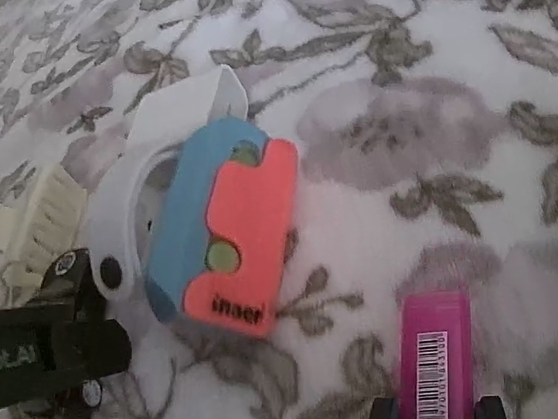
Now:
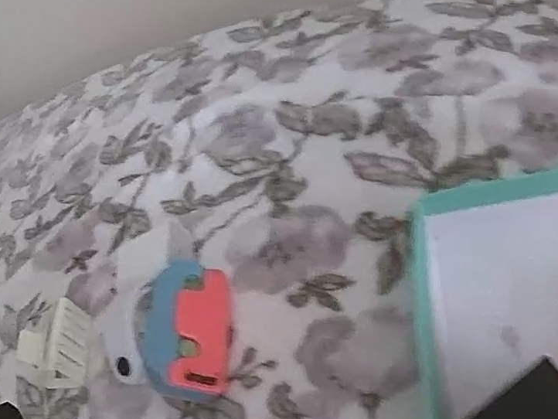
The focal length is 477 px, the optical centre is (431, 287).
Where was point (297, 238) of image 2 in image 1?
[414, 118]
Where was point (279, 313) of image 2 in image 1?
[375, 222]
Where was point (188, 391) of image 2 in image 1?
[212, 325]
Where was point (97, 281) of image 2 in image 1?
[104, 145]
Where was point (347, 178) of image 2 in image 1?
[493, 55]
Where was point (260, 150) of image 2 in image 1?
[362, 3]
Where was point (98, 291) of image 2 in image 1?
[102, 159]
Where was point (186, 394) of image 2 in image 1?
[207, 328]
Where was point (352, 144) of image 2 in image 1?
[498, 16]
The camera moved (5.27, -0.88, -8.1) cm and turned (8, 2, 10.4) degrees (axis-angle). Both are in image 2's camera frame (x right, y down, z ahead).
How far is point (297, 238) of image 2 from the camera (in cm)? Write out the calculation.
Match in image 1: (414, 118)
Lens distortion: too large to triangulate
Depth ~ 25.7 cm
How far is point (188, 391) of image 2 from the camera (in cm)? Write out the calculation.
Match in image 1: (212, 325)
Lens distortion: too large to triangulate
Depth ~ 20.0 cm
